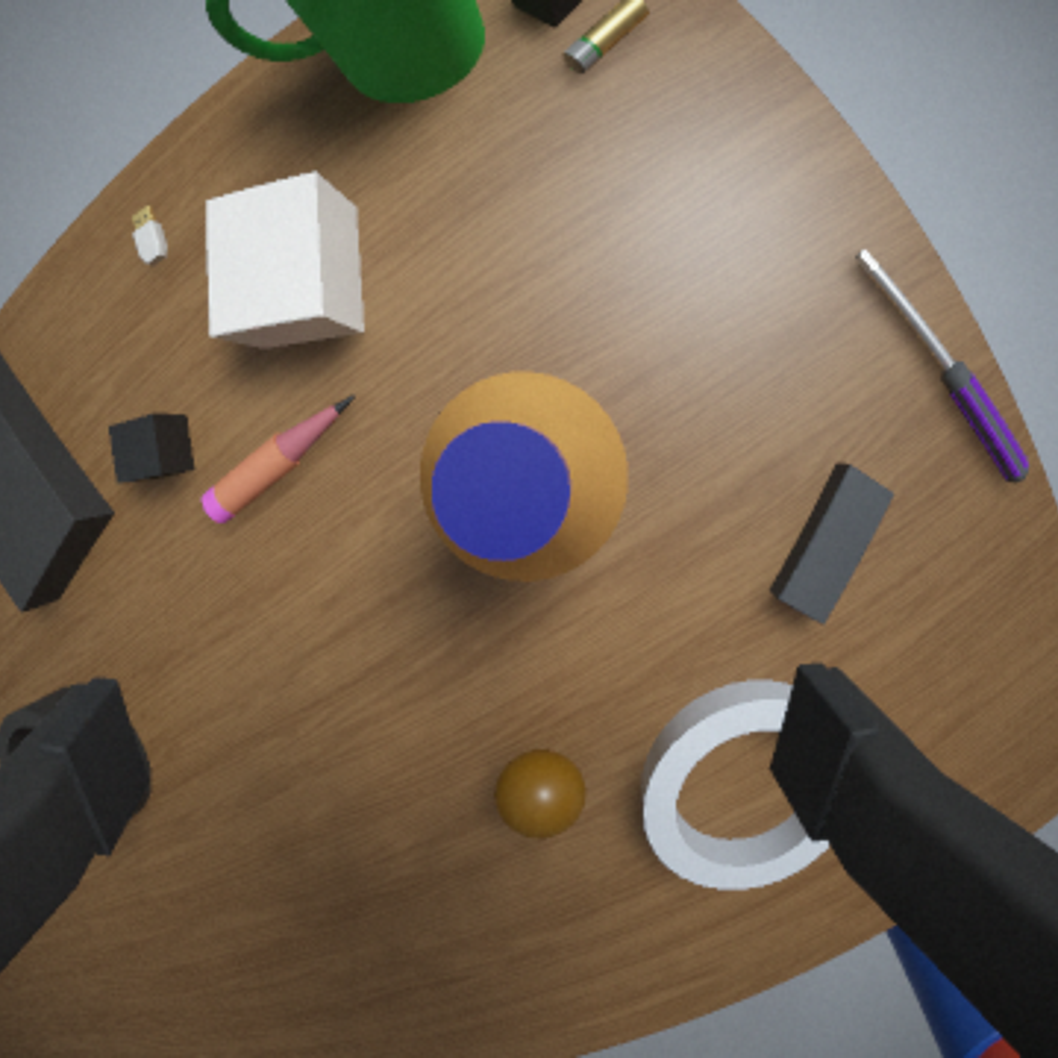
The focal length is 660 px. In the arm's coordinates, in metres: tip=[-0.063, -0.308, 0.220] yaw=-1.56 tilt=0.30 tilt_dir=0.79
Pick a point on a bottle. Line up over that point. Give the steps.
Bottle: pixel (524, 477)
Spot straight below the gripper: (552, 530)
Error right in the image: about 0.003 m
Error up in the image: about 0.033 m
Image right, in the arm's axes = (cos(yaw), sin(yaw)) = (cos(-1.56), sin(-1.56)) = (0.011, -1.000)
Image up, in the arm's axes = (-sin(yaw), cos(yaw)) = (1.000, 0.011)
Move = error right * image right + error up * image up = 0.003 * (0.011, -1.000) + 0.033 * (1.000, 0.011) = (0.033, -0.003) m
Target = tip + move = (-0.063, -0.308) + (0.033, -0.003) = (-0.030, -0.311) m
Length of the move = sqrt(0.033^2 + (-0.003)^2) = 0.033 m
Lined up already (within 0.02 m)? 0.033 >= 0.02, so no
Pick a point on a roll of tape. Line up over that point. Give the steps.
Roll of tape: pixel (674, 759)
Spot straight below the gripper: (552, 530)
Error right in the image: about 0.059 m
Error up in the image: about -0.100 m
Image right, in the arm's axes = (cos(yaw), sin(yaw)) = (cos(-1.56), sin(-1.56)) = (0.011, -1.000)
Image up, in the arm's axes = (-sin(yaw), cos(yaw)) = (1.000, 0.011)
Move = error right * image right + error up * image up = 0.059 * (0.011, -1.000) + (-0.100) * (1.000, 0.011) = (-0.099, -0.060) m
Target = tip + move = (-0.063, -0.308) + (-0.099, -0.060) = (-0.162, -0.368) m
Length of the move = sqrt((-0.099)^2 + (-0.060)^2) = 0.116 m
Lined up already (within 0.02 m)? 0.116 >= 0.02, so no
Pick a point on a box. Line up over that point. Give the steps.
Box: pixel (283, 263)
Spot straight below the gripper: (552, 530)
Error right in the image: about -0.103 m
Error up in the image: about 0.116 m
Image right, in the arm's axes = (cos(yaw), sin(yaw)) = (cos(-1.56), sin(-1.56)) = (0.011, -1.000)
Image up, in the arm's axes = (-sin(yaw), cos(yaw)) = (1.000, 0.011)
Move = error right * image right + error up * image up = -0.103 * (0.011, -1.000) + 0.116 * (1.000, 0.011) = (0.115, 0.104) m
Target = tip + move = (-0.063, -0.308) + (0.115, 0.104) = (0.052, -0.204) m
Length of the move = sqrt(0.115^2 + 0.104^2) = 0.155 m
Lined up already (within 0.02 m)? 0.155 >= 0.02, so no
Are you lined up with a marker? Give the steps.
Marker: pixel (268, 465)
Spot straight below the gripper: (552, 530)
Error right in the image: about -0.129 m
Error up in the image: about 0.031 m
Image right, in the arm's axes = (cos(yaw), sin(yaw)) = (cos(-1.56), sin(-1.56)) = (0.011, -1.000)
Image up, in the arm's axes = (-sin(yaw), cos(yaw)) = (1.000, 0.011)
Move = error right * image right + error up * image up = -0.129 * (0.011, -1.000) + 0.031 * (1.000, 0.011) = (0.030, 0.129) m
Target = tip + move = (-0.063, -0.308) + (0.030, 0.129) = (-0.033, -0.179) m
Length of the move = sqrt(0.030^2 + 0.129^2) = 0.132 m
Lined up (within 0.02 m)? 0.132 >= 0.02, so no
